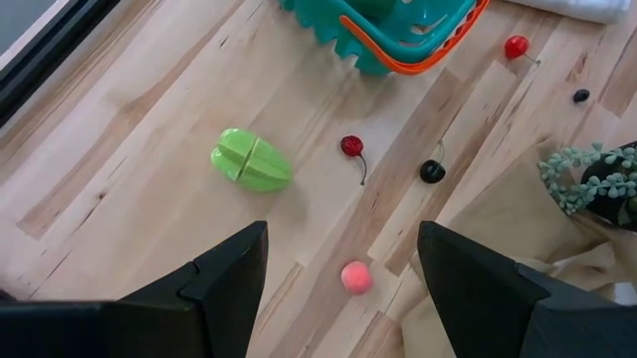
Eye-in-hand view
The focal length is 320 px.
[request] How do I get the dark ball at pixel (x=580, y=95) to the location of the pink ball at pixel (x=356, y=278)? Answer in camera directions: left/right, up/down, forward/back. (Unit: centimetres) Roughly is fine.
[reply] left by 28 cm, down by 20 cm and back by 7 cm
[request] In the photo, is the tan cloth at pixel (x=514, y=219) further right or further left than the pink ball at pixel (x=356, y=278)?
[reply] right
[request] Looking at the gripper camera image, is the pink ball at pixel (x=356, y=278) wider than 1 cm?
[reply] yes
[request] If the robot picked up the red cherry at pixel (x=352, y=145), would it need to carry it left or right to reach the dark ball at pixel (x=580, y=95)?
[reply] right
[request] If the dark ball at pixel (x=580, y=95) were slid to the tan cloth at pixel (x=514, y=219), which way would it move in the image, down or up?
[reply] down
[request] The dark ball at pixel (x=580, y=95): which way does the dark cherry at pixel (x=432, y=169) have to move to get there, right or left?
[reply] right
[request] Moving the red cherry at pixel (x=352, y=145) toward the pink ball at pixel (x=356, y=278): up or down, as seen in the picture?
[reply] down
